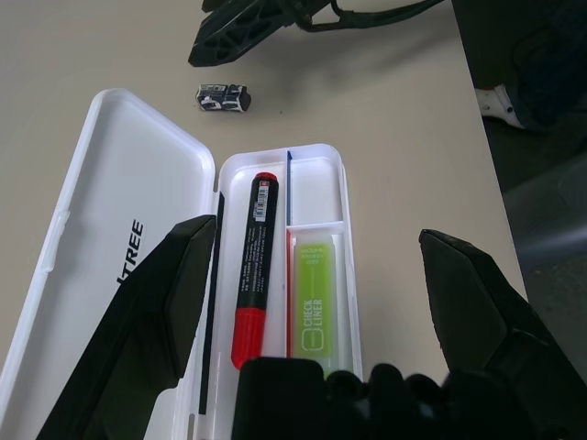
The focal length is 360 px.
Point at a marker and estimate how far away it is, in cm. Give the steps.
Pixel: (253, 284)
Opposite edges: (241, 269), (268, 272)
Span in the image = √((268 − 241)² + (272 − 269)²) = 27 px
Physical span ≈ 1.6 cm
Distance = focal length × physical span ÷ span in the image = 360 × 1.6 ÷ 27 = 21.3 cm
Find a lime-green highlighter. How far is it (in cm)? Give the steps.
Pixel: (315, 329)
Opposite edges: (290, 306), (335, 305)
Span in the image = √((335 − 290)² + (306 − 305)²) = 45 px
Physical span ≈ 2.5 cm
Distance = focal length × physical span ÷ span in the image = 360 × 2.5 ÷ 45 = 20.0 cm
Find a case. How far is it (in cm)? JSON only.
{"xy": [139, 171], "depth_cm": 20.1}
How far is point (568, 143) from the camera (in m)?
1.137
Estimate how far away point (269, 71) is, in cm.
30.9
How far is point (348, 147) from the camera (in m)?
0.258
